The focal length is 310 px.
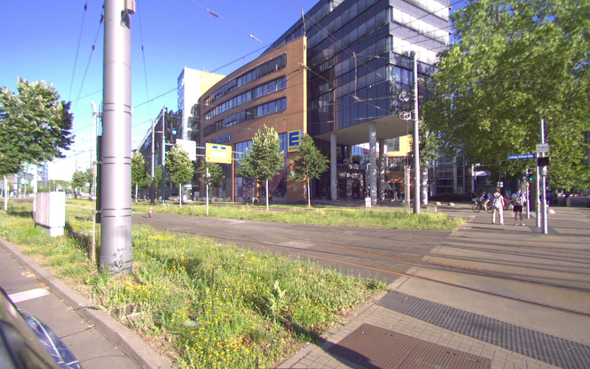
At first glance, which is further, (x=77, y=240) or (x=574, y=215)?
(x=574, y=215)

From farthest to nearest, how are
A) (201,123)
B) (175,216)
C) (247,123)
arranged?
(201,123), (247,123), (175,216)

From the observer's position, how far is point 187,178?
29.5m

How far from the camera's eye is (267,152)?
23043 mm

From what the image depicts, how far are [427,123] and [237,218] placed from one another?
20.2 meters

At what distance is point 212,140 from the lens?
63.1 metres

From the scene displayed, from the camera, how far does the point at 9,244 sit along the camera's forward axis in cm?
832

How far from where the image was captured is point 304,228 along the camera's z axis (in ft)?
48.6

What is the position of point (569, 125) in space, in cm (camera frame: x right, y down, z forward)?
(2211, -443, 2426)

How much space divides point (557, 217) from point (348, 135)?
26482mm

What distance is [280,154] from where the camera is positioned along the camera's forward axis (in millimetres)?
22560

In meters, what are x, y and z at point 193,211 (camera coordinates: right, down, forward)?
(-7.44, 2.07, 23.42)

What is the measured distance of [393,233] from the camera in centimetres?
1276

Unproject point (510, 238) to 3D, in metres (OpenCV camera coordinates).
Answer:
(8.01, 1.96, 11.14)

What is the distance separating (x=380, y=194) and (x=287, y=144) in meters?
16.4

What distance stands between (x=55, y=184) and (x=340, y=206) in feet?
227

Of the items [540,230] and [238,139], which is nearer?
[540,230]

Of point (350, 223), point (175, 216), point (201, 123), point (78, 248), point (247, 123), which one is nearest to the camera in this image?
point (78, 248)

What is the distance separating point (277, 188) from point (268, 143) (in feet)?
82.6

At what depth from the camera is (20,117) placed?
37.6ft

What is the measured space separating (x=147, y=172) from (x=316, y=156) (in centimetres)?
2126

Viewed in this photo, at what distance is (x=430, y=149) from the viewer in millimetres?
25481

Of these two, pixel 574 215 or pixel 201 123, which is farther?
pixel 201 123
